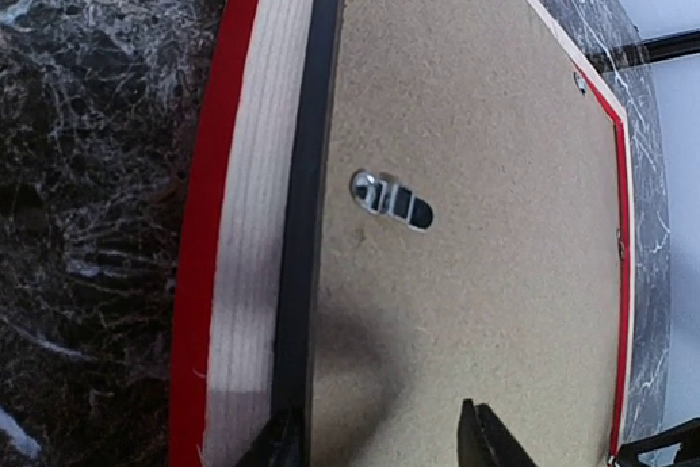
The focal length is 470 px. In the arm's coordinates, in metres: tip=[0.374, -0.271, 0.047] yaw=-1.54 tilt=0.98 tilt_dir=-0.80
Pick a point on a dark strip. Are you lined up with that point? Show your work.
Dark strip: pixel (293, 345)
Where the gripper would land if lowered vertically: (331, 412)
Gap right in the picture ≈ -0.008 m
Gap up in the picture ≈ 0.018 m
Picture right, in the arm's axes = (cos(yaw), sin(yaw)) = (cos(-1.54), sin(-1.54)) = (0.031, -1.000)
Picture up, in the arm's axes = (-sin(yaw), cos(yaw)) = (1.000, 0.031)
Move = gap right × picture right + gap up × picture up = -0.008 × (0.031, -1.000) + 0.018 × (1.000, 0.031) = (0.018, 0.009) m
Goal = tip + move = (0.374, -0.271) + (0.018, 0.009) = (0.392, -0.262) m
Length of the move = √(0.018² + 0.009²) = 0.02012 m
Lined up (within 0.02 m)? 0.02012 ≥ 0.02, so no
